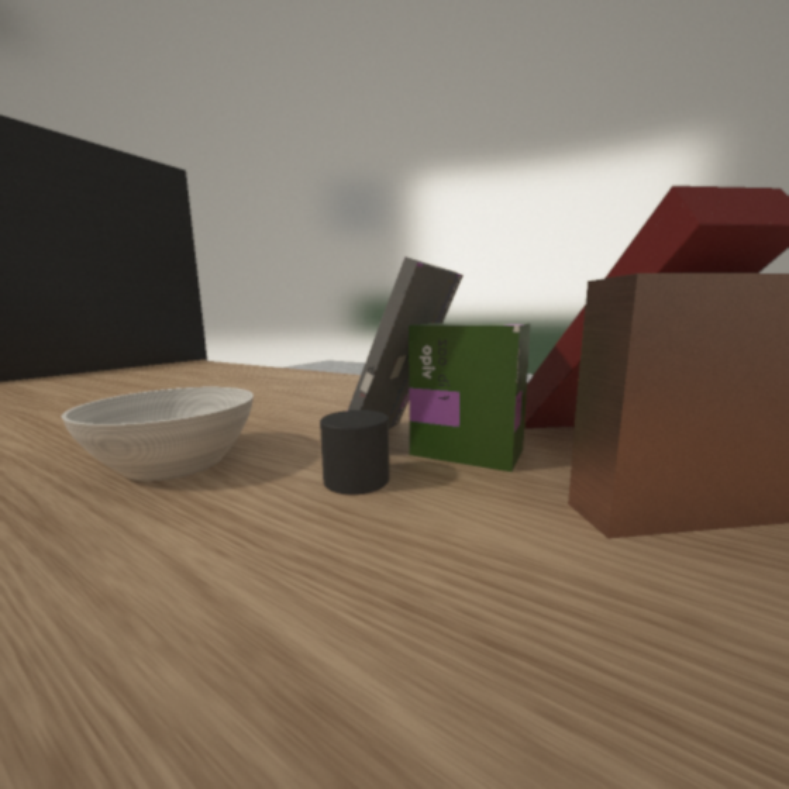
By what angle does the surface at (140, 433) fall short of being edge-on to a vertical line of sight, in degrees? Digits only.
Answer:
14
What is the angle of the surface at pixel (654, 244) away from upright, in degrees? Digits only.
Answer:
0
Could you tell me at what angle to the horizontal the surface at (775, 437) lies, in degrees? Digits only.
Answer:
90
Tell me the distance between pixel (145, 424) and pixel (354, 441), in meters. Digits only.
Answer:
0.12
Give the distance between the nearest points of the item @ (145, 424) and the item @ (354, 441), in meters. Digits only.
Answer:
0.06
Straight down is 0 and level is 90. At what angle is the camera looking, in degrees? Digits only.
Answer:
78
